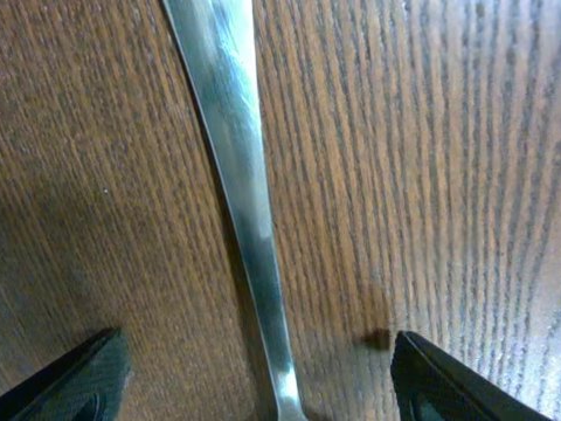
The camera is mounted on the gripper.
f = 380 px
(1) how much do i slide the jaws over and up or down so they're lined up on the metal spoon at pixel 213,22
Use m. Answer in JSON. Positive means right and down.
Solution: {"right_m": -0.008, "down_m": -0.074}
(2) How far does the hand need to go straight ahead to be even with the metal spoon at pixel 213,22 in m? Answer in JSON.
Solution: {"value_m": 0.011}
